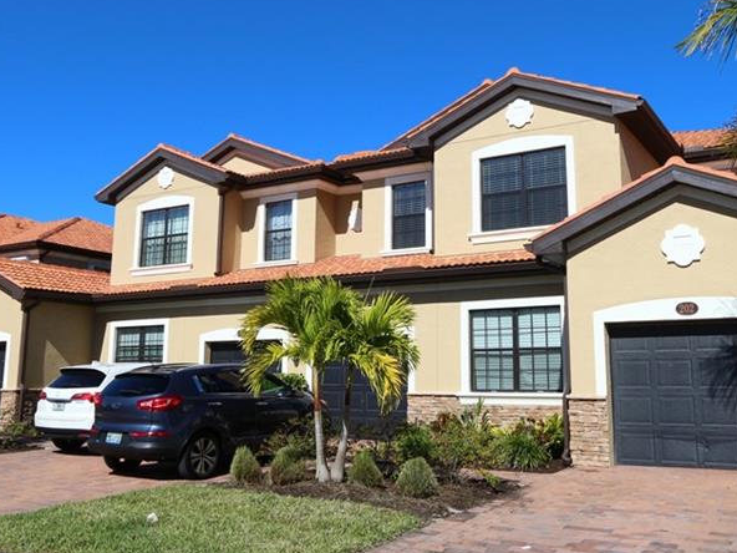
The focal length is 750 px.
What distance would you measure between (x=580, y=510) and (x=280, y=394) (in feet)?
21.1

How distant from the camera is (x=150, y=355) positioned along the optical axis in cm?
2143

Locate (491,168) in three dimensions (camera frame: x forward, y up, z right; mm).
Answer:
(17635, 2543, 2894)

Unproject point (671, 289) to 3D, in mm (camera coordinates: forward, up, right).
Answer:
(12722, -217, 5150)

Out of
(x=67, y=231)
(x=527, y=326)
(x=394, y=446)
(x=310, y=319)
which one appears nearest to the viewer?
(x=310, y=319)

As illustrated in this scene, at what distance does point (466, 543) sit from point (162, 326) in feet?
48.8

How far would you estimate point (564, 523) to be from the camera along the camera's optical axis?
8950 mm

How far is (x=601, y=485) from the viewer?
37.3 ft

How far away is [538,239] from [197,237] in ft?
38.2

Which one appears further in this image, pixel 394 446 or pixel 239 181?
pixel 239 181

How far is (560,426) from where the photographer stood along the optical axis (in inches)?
557

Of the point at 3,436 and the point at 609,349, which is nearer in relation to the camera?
the point at 609,349

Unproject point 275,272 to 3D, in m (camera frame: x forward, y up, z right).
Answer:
(20.21, 0.13, -2.47)

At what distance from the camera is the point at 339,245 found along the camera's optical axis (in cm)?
2155

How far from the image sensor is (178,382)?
1264 centimetres

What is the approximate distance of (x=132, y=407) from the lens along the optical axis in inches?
489

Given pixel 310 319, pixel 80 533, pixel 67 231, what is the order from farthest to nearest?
pixel 67 231 > pixel 310 319 > pixel 80 533

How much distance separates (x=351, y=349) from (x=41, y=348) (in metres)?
13.4

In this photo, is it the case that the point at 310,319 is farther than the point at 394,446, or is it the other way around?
the point at 394,446

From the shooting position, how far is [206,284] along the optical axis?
20.2 m

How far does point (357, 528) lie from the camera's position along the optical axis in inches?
340

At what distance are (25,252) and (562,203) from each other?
20.9 m

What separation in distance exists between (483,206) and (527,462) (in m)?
6.64
